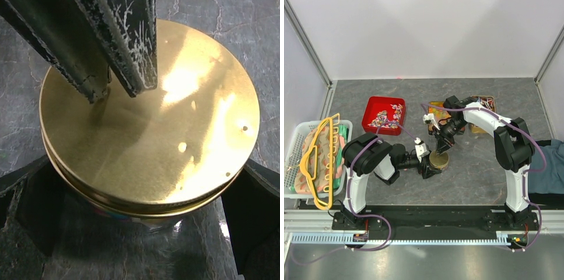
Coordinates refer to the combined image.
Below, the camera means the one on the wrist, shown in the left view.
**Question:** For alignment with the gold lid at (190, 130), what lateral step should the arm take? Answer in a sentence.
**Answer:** Taken left-right from the claw, the gold lid at (190, 130) is located 17 mm right.

